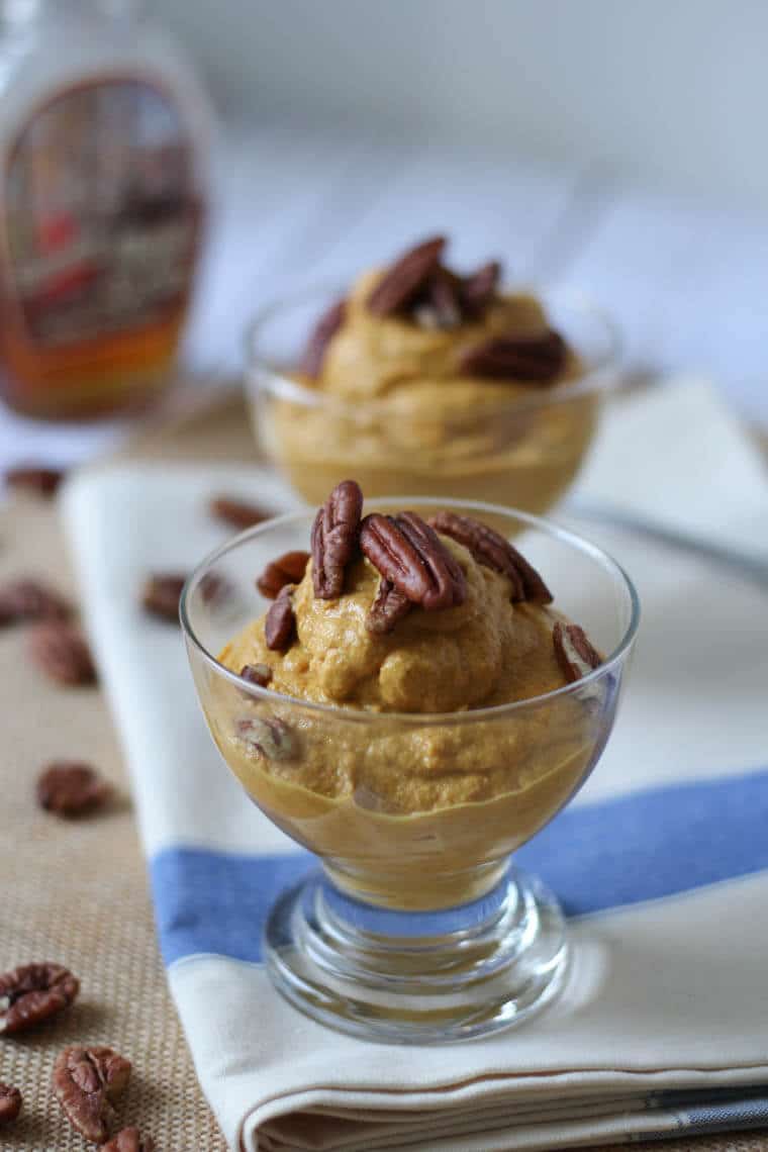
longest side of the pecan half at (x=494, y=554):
31 millimetres
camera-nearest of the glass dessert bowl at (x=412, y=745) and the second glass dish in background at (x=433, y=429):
the glass dessert bowl
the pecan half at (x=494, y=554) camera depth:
493 millimetres
